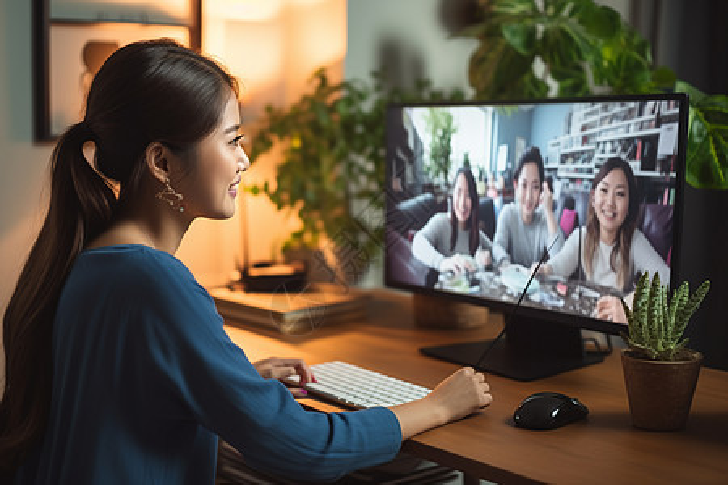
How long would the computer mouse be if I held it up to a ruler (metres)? 0.10 m
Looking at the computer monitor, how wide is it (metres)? 0.48 m
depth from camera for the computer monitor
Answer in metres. 2.09 m
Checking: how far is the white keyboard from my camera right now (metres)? 1.95 m
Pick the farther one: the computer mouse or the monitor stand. The monitor stand
